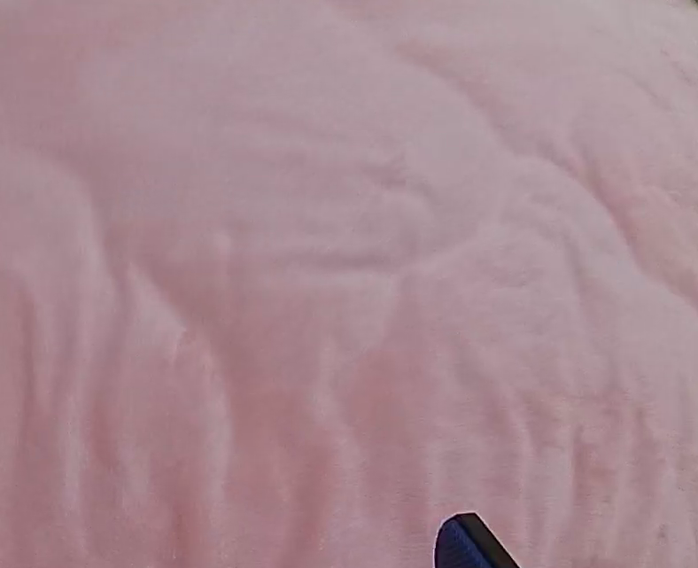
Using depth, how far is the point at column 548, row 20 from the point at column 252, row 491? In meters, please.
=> 0.630
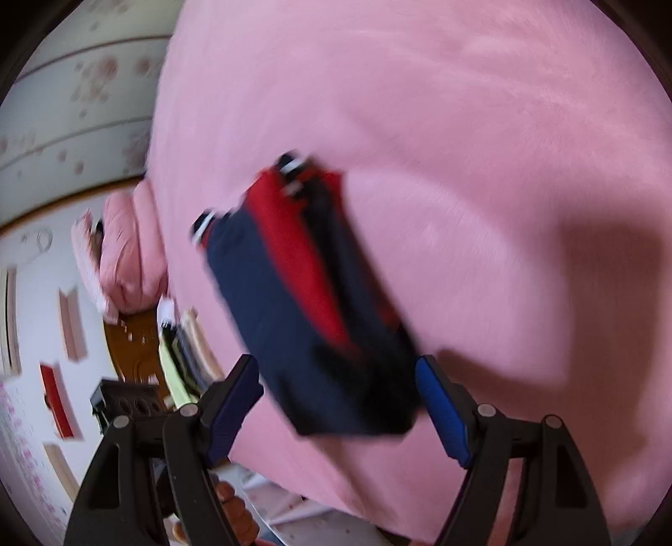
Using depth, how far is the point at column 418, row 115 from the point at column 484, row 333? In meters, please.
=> 0.101
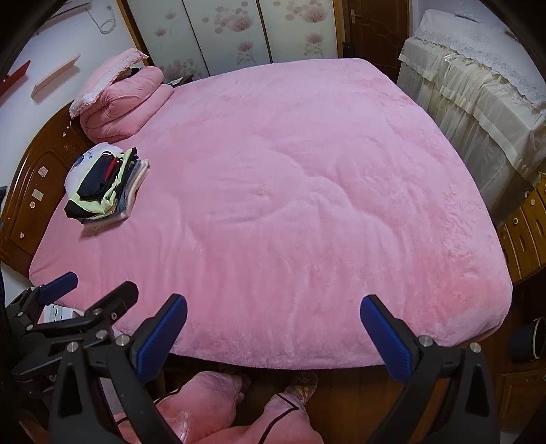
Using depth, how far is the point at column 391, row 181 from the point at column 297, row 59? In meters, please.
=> 1.951
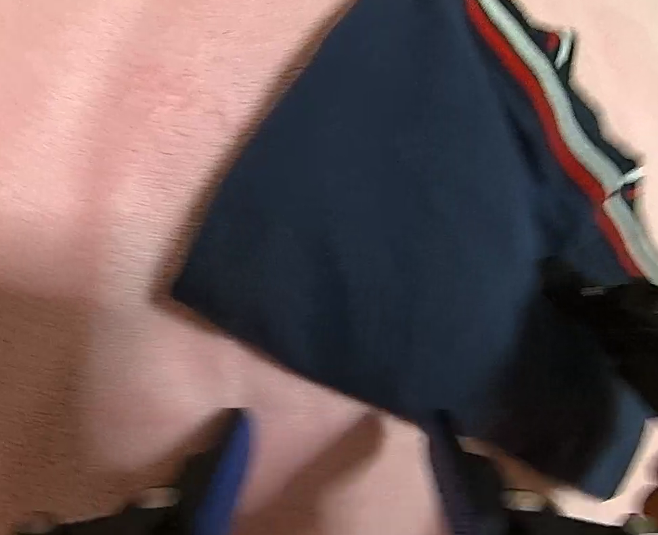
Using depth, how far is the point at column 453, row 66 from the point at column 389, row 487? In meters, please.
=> 0.158
